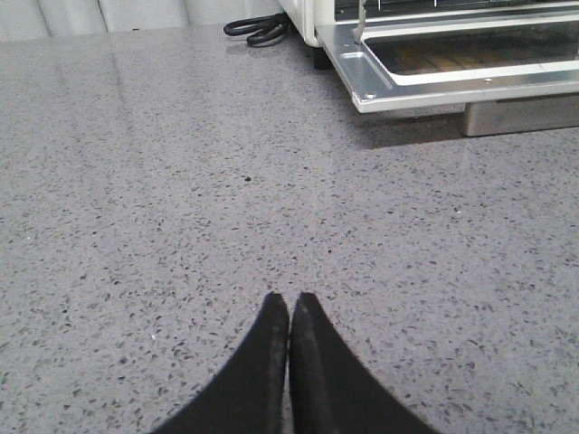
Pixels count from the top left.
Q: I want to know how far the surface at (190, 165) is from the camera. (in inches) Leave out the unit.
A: 11.2
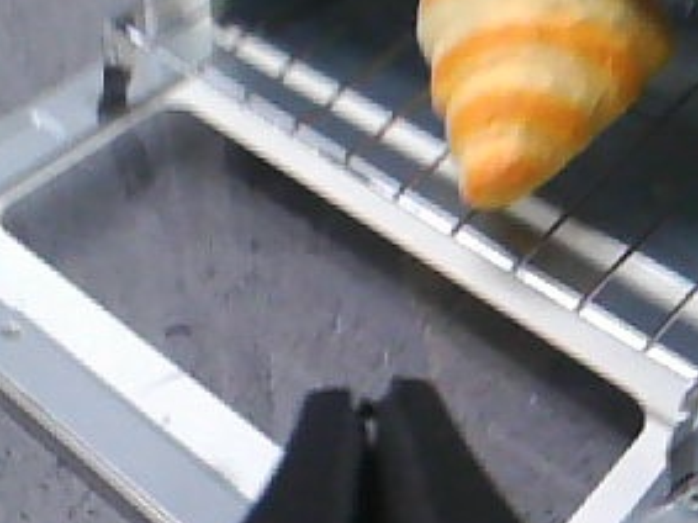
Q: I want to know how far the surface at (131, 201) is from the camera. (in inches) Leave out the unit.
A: 18.6
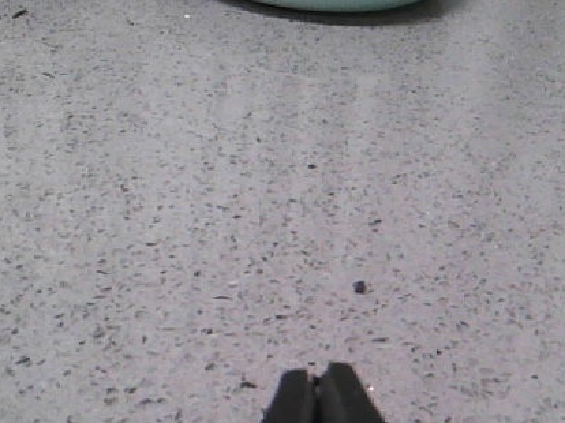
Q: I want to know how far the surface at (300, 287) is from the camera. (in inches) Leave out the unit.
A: 8.4
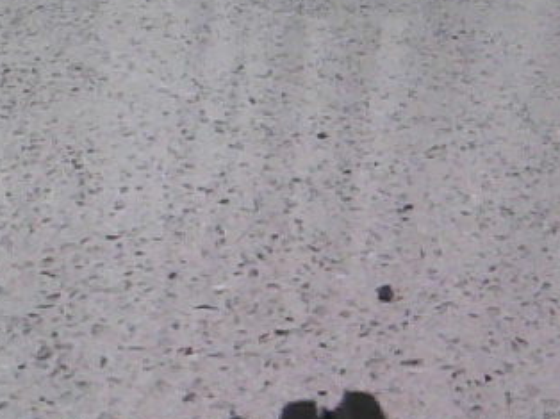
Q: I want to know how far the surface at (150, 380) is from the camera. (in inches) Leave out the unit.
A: 7.4
